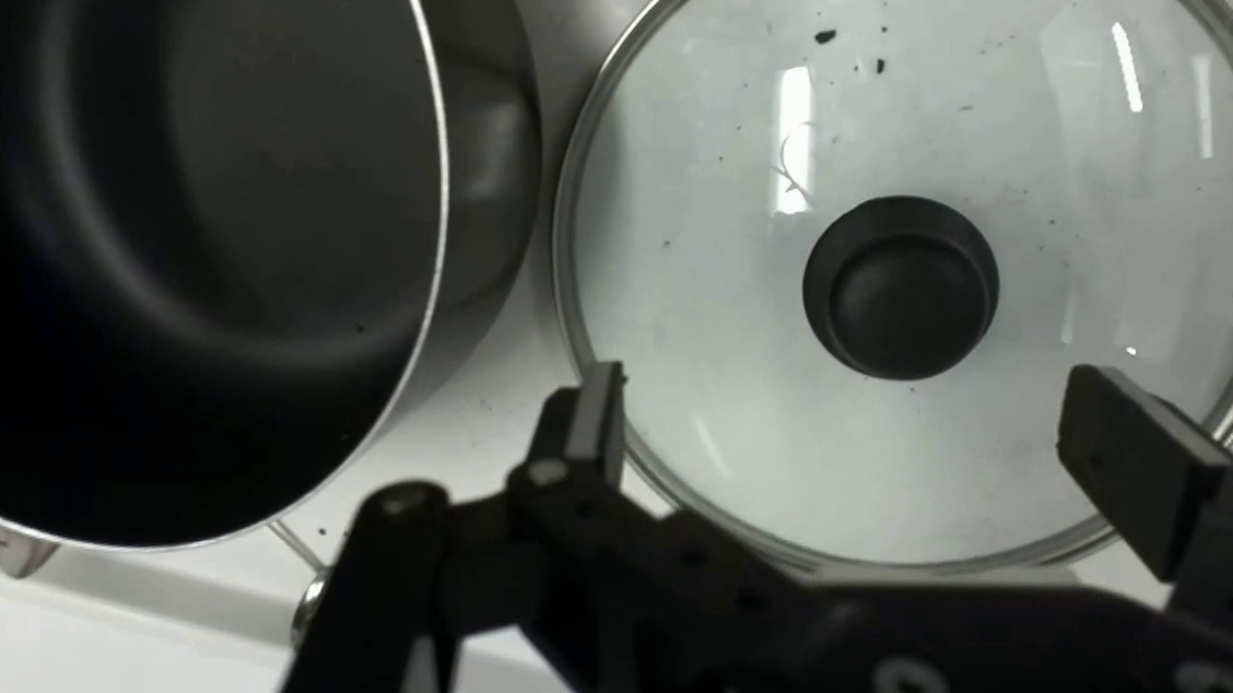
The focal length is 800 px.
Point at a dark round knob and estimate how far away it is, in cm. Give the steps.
Position in the image: (903, 268)
Opposite edges: (803, 288), (998, 288)
Span in pixels = 998 - 803 = 195 px
Real span ≈ 6.2 cm
Distance = focal length × real span / span in pixels = 800 × 6.2 / 195 = 25.4 cm
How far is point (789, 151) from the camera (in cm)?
28.6
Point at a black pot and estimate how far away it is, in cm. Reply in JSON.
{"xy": [267, 150], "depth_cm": 32.6}
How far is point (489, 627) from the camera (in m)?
0.114
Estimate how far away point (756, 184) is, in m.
0.292
